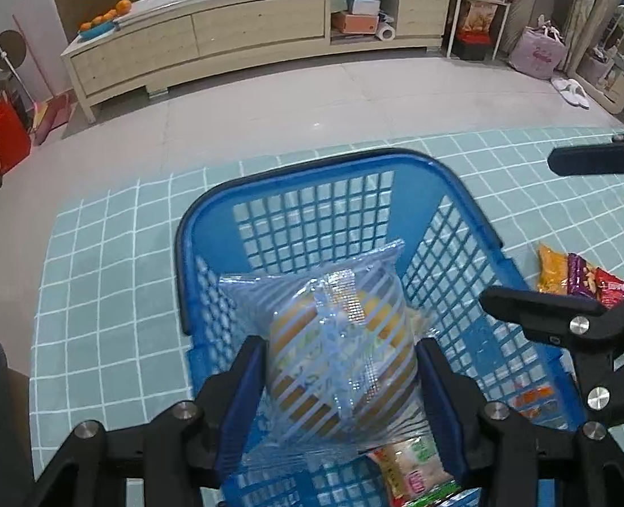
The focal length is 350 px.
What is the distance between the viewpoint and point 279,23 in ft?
3.81

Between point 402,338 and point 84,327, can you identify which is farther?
point 84,327

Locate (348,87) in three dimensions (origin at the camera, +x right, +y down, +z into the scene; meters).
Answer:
(0.132, -0.637, 1.223)

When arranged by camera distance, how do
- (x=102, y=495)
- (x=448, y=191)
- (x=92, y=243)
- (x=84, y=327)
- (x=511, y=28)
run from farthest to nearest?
(x=511, y=28)
(x=92, y=243)
(x=84, y=327)
(x=448, y=191)
(x=102, y=495)

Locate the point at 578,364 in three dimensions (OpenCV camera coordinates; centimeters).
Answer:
(8.4, 3.6, 8.3)

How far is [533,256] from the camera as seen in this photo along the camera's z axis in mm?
309

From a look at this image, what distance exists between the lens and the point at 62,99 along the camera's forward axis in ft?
4.33

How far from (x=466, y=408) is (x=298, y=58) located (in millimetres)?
1515

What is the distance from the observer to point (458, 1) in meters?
1.15

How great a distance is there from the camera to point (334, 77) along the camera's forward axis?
4.158 feet

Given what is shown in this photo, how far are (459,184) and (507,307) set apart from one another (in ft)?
0.36

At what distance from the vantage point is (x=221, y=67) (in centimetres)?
125.1

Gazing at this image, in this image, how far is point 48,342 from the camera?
27.9 centimetres

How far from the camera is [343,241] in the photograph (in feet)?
0.86

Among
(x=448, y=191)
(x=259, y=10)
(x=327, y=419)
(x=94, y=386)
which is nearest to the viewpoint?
(x=327, y=419)

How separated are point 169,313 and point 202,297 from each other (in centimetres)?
14.1

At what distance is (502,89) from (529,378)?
1.55m

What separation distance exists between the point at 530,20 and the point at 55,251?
78.63 inches

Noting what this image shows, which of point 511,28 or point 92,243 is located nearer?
point 92,243

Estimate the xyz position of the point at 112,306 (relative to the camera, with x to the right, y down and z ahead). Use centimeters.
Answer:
(-19.9, 5.2, 30.2)

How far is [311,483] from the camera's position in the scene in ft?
0.71

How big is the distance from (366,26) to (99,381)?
5.035 feet

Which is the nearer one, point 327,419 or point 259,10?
point 327,419
